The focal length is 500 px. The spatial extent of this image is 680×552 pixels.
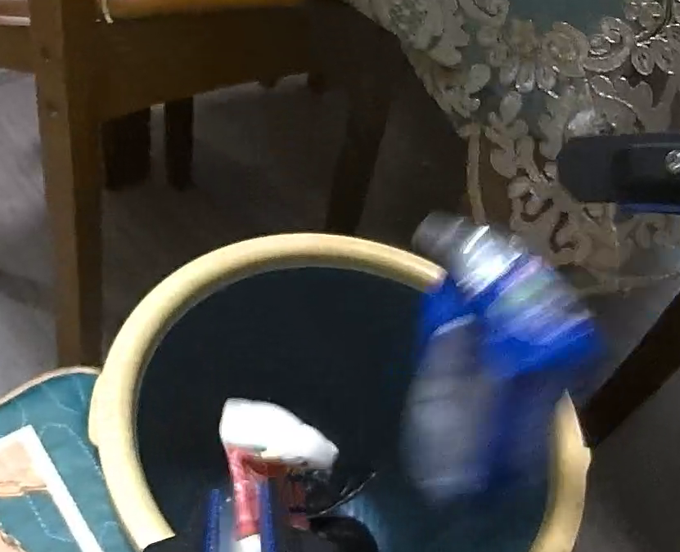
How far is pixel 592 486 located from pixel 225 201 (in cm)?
71.6

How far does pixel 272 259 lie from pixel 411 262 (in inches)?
3.71

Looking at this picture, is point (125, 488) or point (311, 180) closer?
point (125, 488)

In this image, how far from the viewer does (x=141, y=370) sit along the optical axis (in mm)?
234

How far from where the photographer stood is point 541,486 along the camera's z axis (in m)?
0.251

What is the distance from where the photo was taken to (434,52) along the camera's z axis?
1.044ft

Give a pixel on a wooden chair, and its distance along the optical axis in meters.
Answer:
[78,105], 0.270 meters

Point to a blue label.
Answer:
(495, 358)

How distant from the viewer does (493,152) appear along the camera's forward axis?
0.326 meters

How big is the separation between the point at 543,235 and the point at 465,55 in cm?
12.7

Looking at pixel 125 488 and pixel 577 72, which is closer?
pixel 125 488

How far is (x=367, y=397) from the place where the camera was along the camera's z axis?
0.400 meters

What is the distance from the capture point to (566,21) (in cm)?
24.2

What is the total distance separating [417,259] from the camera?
1.130 feet

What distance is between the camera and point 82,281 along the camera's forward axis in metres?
0.356

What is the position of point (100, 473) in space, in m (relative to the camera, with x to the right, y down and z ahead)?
(-0.112, 0.091, 0.204)

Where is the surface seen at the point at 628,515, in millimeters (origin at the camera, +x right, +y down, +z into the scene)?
(406, 288, 541)

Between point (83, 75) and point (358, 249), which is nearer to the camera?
point (83, 75)

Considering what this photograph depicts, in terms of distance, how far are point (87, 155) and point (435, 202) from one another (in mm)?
809
